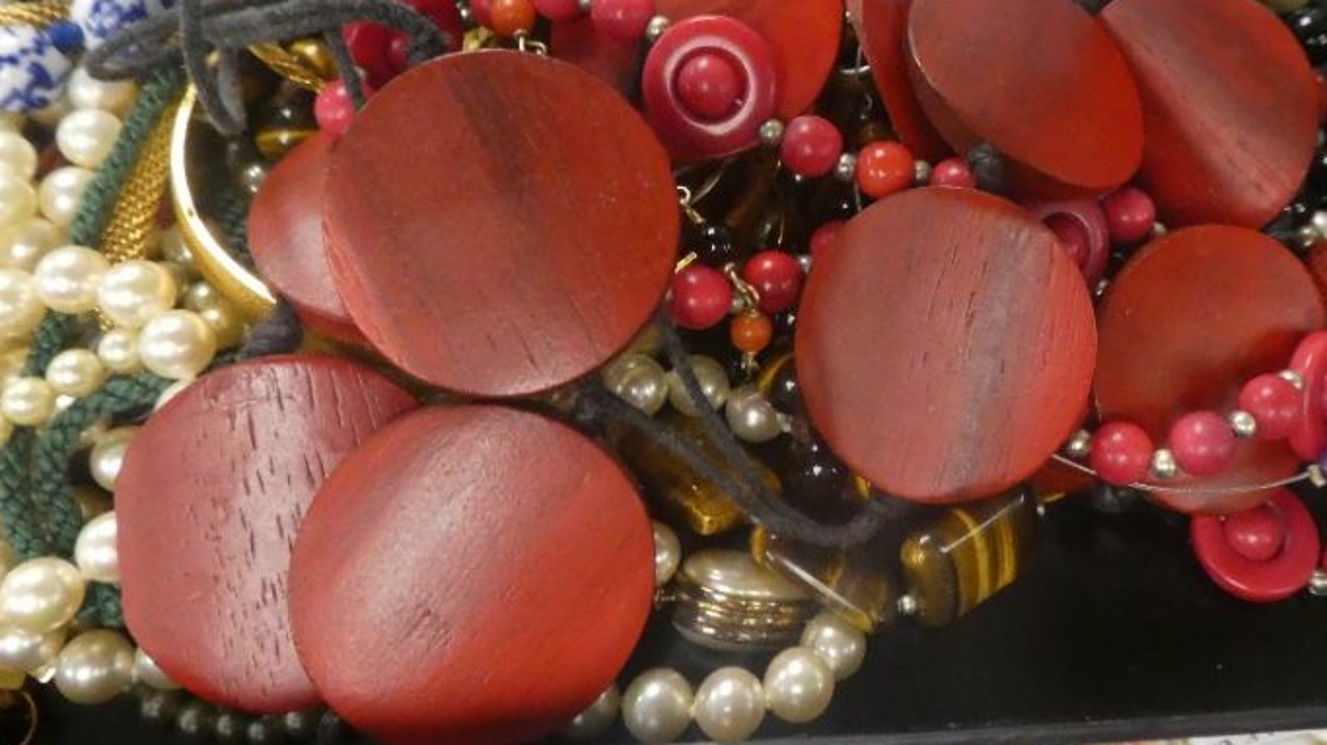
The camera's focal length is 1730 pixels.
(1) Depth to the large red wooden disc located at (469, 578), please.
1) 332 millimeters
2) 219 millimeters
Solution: 2)
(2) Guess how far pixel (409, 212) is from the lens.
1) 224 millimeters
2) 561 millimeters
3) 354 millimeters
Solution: 1)
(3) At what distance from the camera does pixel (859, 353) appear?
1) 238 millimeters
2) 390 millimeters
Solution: 1)
